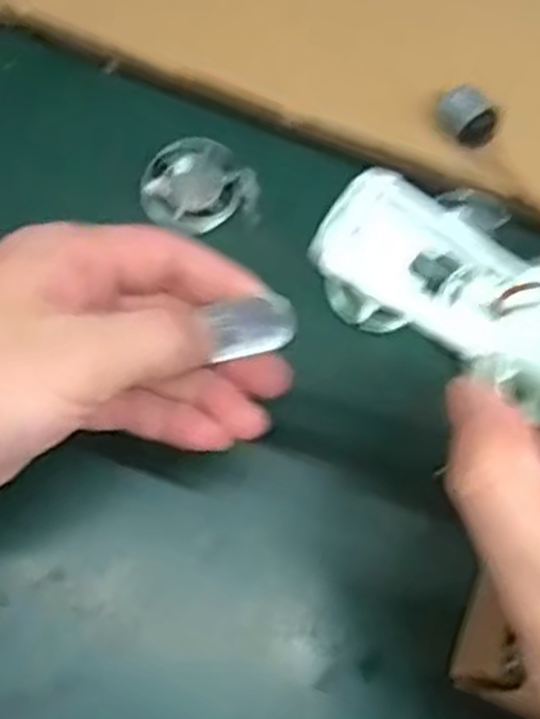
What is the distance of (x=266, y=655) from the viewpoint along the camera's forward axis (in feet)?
1.067

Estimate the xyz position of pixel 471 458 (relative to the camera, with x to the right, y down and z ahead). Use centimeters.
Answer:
(4.9, 2.4, 23.0)

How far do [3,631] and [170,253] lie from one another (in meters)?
0.146

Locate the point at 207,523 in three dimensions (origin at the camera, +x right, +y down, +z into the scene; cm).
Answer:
(-2.3, 6.0, 33.5)

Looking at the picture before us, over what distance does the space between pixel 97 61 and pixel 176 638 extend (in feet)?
0.794

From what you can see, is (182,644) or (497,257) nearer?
(497,257)

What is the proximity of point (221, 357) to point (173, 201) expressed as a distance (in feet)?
0.324

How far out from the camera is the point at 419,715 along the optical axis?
326mm

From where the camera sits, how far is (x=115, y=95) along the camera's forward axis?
391 mm

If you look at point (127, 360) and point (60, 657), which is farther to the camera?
point (60, 657)

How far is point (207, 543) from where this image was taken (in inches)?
13.08

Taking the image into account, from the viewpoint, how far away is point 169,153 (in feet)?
1.222

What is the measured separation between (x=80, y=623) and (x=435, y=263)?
0.604ft

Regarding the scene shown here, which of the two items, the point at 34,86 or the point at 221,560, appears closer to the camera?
the point at 221,560

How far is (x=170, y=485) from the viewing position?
33.9cm

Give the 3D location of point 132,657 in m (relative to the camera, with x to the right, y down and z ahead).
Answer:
(-0.049, 0.105, 0.320)

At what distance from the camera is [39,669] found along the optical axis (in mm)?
313

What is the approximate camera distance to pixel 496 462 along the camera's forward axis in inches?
8.94

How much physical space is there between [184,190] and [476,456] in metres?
0.190

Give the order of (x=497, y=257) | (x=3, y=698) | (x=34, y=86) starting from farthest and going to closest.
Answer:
(x=34, y=86) → (x=3, y=698) → (x=497, y=257)

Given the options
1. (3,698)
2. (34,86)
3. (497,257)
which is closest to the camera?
(497,257)

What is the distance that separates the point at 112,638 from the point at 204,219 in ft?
0.545

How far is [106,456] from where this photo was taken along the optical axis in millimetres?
340
